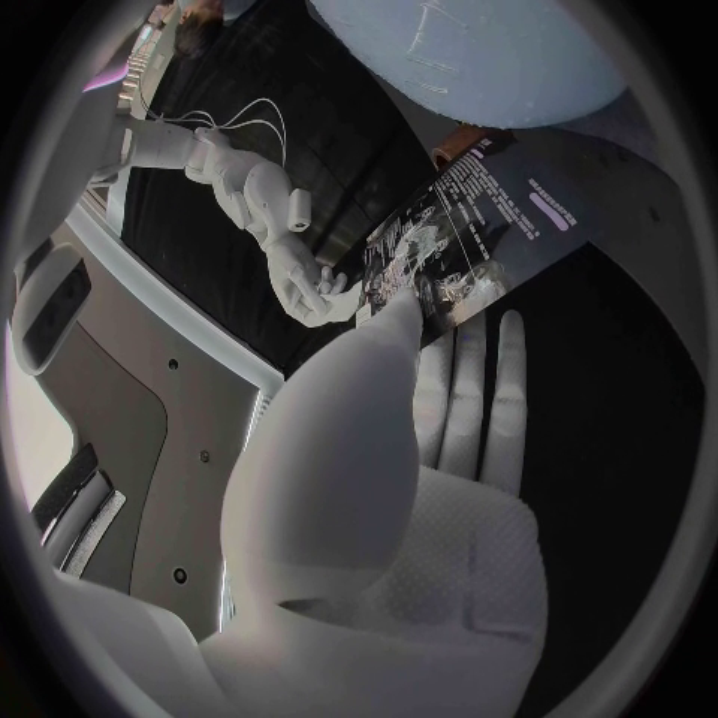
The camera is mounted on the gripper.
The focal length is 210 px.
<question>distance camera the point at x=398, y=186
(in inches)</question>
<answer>35.9 inches</answer>
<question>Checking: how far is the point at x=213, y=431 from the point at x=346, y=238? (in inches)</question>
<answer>51.2 inches</answer>
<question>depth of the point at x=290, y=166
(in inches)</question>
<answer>32.7 inches</answer>
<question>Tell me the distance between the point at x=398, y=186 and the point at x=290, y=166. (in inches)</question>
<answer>22.5 inches</answer>
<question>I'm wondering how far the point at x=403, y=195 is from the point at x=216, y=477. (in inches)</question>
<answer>68.2 inches</answer>
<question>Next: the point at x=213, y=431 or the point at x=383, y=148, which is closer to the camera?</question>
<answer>the point at x=383, y=148</answer>
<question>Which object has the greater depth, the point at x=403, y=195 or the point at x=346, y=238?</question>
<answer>the point at x=346, y=238</answer>
